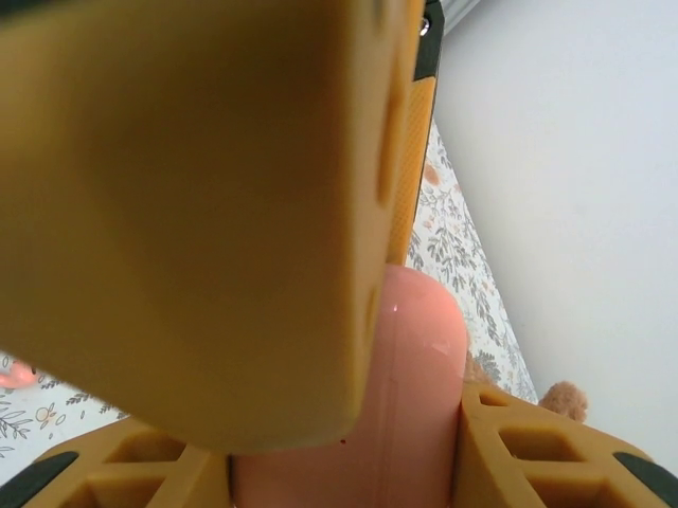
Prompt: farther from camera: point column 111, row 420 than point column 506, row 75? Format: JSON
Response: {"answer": false}

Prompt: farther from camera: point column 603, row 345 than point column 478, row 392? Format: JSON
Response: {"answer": true}

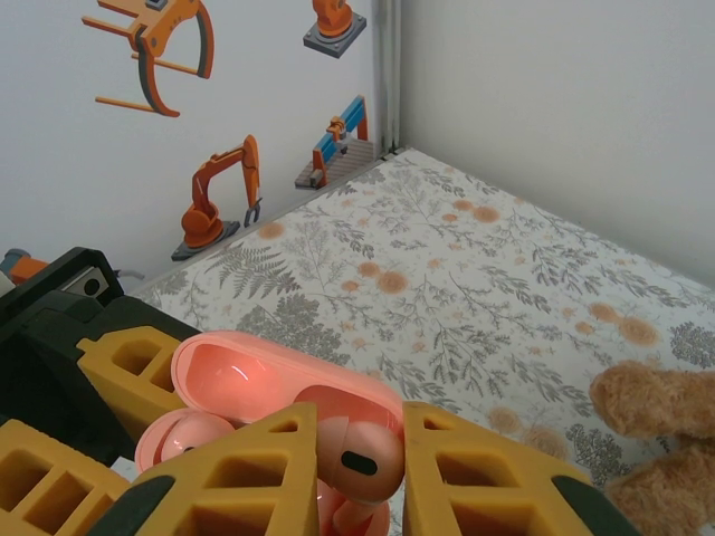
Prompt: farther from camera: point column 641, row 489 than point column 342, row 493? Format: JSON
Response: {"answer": true}

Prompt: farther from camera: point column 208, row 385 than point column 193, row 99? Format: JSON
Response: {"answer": false}

